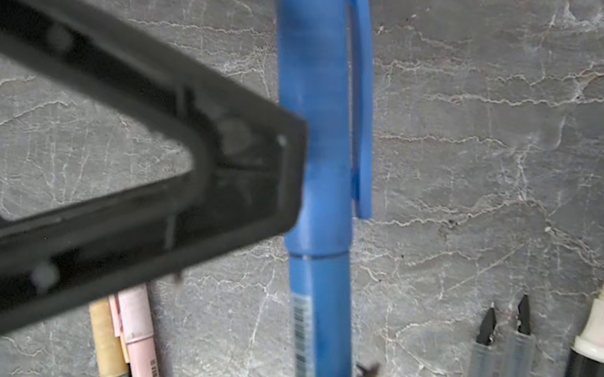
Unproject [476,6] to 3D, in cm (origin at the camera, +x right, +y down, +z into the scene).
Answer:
(7.9, -7.7, 20.4)

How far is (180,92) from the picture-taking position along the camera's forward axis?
0.061 meters

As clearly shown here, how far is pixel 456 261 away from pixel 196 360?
0.128 m

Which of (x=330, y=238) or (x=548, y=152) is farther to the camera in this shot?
(x=548, y=152)

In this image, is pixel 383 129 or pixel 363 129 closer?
pixel 363 129

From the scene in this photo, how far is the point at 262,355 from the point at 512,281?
113 mm

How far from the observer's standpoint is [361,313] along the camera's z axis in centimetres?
20.9

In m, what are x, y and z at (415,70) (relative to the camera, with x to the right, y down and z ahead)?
(0.053, -0.051, 0.210)

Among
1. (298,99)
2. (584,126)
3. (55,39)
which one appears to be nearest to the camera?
(55,39)

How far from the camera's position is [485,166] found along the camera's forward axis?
197 millimetres

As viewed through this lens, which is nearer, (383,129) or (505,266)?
(505,266)

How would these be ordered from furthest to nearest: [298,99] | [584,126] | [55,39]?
[584,126] → [298,99] → [55,39]

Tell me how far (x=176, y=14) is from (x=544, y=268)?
0.704ft

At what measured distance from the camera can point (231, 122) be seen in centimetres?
6.4

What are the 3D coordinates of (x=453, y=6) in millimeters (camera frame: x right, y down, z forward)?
(69, -78, 207)

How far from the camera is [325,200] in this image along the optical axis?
0.278ft

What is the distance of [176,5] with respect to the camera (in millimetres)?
256

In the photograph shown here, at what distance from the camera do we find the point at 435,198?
203 mm

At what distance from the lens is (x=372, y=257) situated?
20.9 cm

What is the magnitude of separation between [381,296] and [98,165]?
6.51 inches

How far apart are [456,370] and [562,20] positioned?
0.475 feet

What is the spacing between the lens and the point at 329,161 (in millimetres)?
84
